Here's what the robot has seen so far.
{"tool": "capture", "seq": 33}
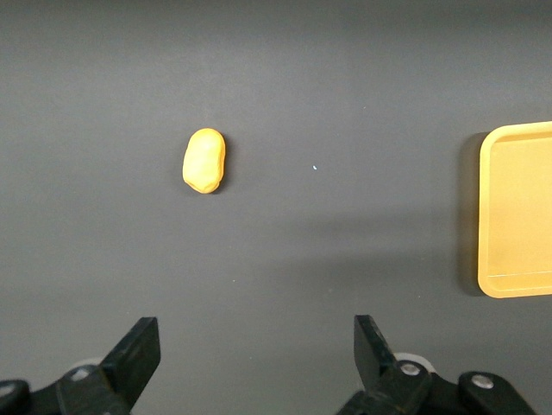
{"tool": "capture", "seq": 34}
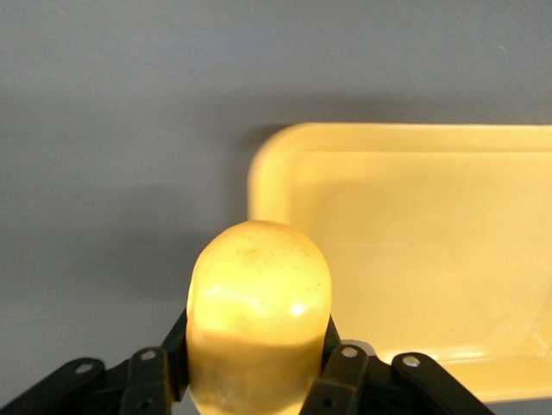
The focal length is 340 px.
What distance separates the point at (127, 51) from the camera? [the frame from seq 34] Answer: About 18.6 centimeters
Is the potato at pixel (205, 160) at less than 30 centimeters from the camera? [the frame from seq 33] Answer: No
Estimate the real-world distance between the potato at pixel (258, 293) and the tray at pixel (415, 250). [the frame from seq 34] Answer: About 18.5 centimeters
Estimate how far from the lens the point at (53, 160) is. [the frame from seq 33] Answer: About 52.1 centimeters
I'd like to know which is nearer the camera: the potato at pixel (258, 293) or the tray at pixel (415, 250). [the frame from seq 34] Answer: The potato
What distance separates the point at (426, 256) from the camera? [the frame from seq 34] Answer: About 26.1 centimeters
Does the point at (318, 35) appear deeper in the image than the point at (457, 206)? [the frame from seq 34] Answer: No
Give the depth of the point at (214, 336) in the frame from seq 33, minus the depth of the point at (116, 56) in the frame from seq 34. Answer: 38.9 centimeters
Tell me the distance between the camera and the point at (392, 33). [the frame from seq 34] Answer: About 19.6 centimeters
